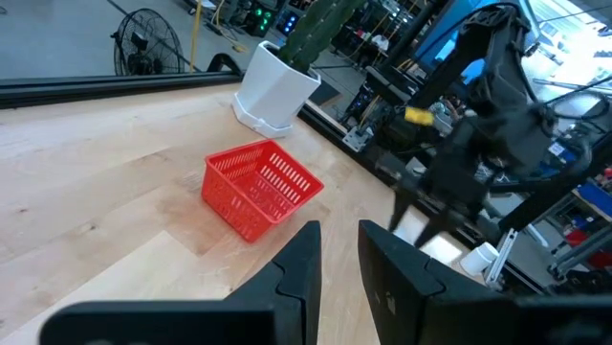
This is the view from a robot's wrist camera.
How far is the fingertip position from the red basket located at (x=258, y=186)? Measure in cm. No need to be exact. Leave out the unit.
37

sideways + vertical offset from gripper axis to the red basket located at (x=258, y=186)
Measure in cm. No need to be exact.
left 9, down 12

